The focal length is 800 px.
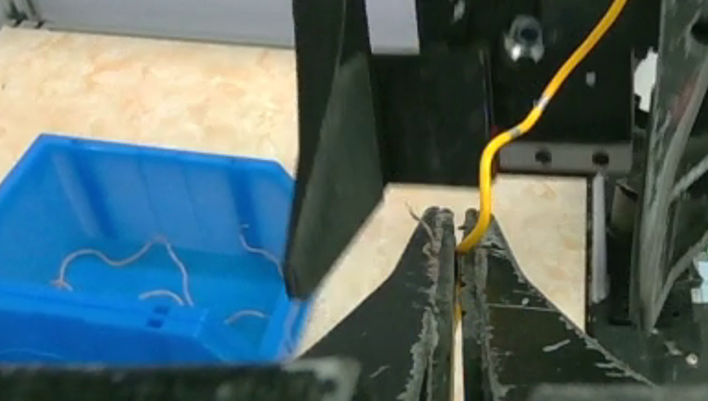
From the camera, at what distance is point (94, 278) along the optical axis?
71.7cm

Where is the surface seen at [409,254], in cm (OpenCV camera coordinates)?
(0.8, 0.8, 11.8)

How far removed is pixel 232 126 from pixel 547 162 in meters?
0.610

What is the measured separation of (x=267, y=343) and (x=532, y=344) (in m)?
0.518

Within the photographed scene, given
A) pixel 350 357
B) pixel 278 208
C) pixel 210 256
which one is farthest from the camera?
pixel 210 256

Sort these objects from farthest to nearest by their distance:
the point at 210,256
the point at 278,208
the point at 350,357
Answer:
the point at 210,256 → the point at 278,208 → the point at 350,357

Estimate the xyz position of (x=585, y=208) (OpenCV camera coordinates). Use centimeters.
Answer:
(21.6, 0.8, 72.3)

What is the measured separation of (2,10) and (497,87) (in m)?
0.946

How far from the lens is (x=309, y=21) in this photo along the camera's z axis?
250 mm

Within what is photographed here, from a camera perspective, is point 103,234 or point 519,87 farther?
point 103,234

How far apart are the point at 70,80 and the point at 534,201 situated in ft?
1.749

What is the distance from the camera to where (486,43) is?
0.263 metres

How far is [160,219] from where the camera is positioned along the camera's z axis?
28.01 inches

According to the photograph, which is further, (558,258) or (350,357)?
(558,258)

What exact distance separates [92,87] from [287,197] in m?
0.373

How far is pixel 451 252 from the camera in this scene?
118 millimetres

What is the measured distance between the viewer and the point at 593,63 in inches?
9.70

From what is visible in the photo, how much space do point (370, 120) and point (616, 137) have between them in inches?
3.24

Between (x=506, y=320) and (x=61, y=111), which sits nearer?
(x=506, y=320)

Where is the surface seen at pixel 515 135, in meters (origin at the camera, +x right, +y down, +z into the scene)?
(0.054, -0.022, 0.258)

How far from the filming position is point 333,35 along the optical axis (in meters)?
0.245

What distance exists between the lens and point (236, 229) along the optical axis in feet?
2.275

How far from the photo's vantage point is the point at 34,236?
677mm
